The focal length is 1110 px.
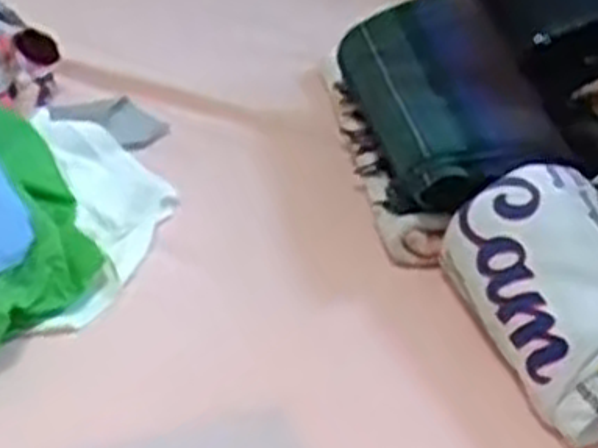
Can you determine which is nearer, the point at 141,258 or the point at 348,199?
the point at 141,258

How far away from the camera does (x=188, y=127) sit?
1.235 m

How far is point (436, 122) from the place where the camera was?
3.493ft

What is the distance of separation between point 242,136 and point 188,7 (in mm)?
999

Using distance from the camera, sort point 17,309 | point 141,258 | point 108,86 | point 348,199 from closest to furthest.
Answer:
1. point 17,309
2. point 141,258
3. point 348,199
4. point 108,86

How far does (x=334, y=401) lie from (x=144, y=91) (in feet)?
1.795

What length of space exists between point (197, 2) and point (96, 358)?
4.253 feet

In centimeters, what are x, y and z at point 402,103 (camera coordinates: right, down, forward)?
(10.2, -11.9, 109.5)

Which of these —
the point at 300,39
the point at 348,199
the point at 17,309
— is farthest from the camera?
the point at 300,39

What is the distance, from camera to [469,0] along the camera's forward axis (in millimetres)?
1208

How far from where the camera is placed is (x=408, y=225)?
1033 mm

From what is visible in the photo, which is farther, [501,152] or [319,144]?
[319,144]

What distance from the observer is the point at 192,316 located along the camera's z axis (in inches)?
38.93

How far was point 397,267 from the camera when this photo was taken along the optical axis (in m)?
1.045

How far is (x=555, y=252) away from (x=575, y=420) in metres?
0.151

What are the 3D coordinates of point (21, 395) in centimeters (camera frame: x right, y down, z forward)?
(-22.4, 13.9, 91.6)

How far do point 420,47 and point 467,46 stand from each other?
0.161 feet

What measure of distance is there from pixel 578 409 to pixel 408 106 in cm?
37.0

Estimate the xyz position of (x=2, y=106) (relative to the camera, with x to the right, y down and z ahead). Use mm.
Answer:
(-285, -113, 1106)

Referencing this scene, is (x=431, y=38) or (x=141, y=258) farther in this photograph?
(x=431, y=38)

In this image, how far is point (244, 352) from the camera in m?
0.965

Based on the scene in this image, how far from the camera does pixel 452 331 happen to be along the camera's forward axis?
3.284 feet

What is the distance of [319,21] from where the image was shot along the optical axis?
2.034m
